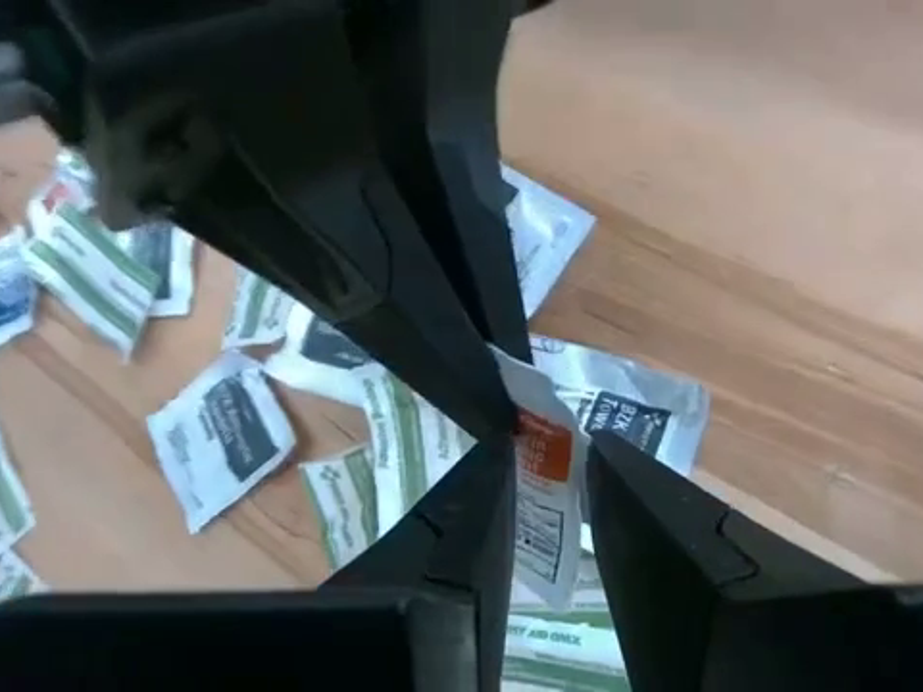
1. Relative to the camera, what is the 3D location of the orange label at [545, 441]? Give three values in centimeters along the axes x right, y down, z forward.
(0.8, 1.7, 11.0)
